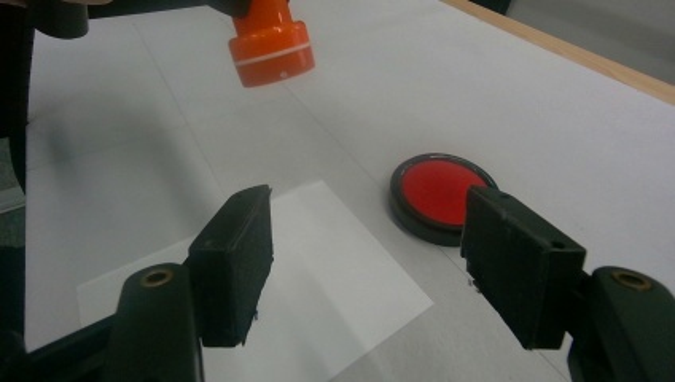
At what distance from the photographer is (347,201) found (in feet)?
0.725

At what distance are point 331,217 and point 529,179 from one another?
0.143 metres

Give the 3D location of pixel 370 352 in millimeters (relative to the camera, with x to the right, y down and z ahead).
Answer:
(15, 74, 157)

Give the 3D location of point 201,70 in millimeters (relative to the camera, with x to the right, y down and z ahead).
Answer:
(-128, -113, 326)

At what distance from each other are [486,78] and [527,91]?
0.039 metres

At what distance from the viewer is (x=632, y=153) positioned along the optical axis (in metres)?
0.263

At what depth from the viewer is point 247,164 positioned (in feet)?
0.790

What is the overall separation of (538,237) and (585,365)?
24 mm

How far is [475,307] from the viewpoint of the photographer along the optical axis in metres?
0.174

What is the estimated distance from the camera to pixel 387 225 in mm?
208

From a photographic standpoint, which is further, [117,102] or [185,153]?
[117,102]

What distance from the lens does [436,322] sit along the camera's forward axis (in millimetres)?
168

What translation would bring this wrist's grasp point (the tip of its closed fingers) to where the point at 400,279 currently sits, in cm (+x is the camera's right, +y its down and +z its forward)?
(2.5, 4.1, 7.1)

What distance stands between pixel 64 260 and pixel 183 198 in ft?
0.224

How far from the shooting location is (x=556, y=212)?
22.0 centimetres

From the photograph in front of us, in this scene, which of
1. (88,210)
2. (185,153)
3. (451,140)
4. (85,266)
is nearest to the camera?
(85,266)

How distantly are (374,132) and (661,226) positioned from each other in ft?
0.636

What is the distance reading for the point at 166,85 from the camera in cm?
30.7

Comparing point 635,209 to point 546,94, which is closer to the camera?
point 635,209

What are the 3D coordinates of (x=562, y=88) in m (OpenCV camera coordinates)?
(0.217, -0.098, 0.330)

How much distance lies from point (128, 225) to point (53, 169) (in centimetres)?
8.2

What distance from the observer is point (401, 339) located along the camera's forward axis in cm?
16.2

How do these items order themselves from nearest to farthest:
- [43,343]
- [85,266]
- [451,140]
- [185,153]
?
[43,343] → [85,266] → [185,153] → [451,140]

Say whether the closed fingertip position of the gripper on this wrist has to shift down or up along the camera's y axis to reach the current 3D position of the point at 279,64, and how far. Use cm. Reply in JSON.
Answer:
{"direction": "up", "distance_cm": 6.7}

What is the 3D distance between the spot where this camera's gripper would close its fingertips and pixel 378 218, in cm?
10.1

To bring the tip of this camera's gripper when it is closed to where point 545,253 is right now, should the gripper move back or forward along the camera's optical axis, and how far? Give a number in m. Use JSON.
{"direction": "back", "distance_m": 0.046}
